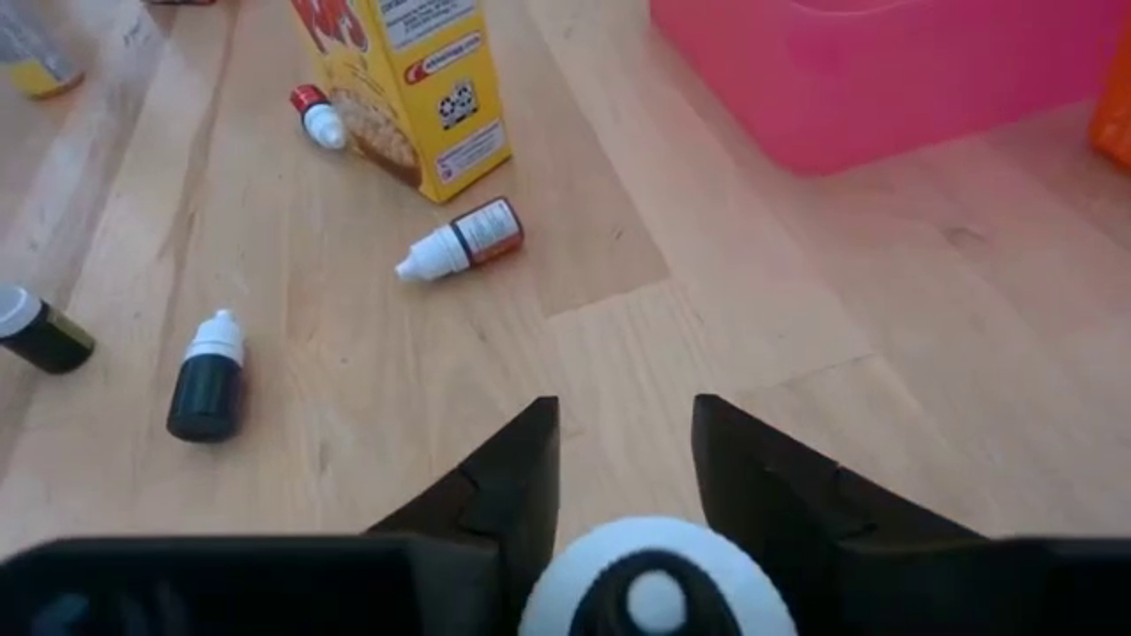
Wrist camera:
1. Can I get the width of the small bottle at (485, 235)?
0.7 inches
